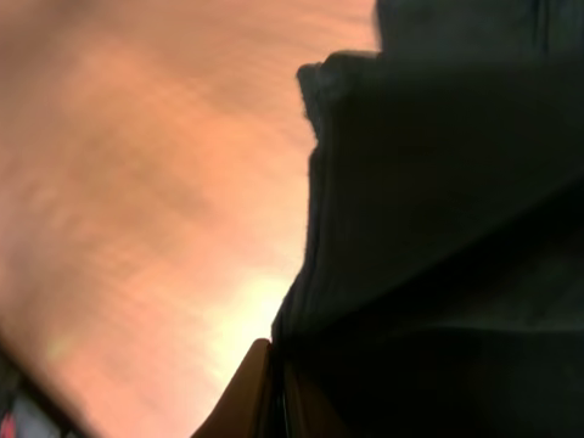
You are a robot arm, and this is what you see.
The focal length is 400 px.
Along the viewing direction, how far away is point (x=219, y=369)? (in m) 0.325 metres
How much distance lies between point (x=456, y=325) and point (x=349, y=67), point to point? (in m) 0.167 metres
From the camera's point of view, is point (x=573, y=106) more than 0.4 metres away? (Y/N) N
